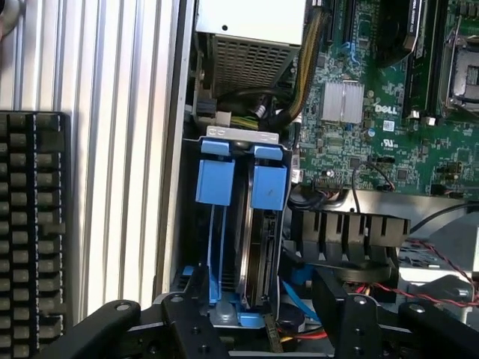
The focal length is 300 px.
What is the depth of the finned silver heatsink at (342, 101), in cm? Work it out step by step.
Physical size ≈ 4.4 cm
Edges: (341, 122), (344, 81)
Apparent size = √((344 − 341)² + (122 − 81)²) = 41 px
Depth = focal length × physical size / apparent size = 300 × 4.4 / 41 = 32.2 cm
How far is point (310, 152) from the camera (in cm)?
32.6
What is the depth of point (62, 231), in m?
0.31
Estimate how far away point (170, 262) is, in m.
0.17
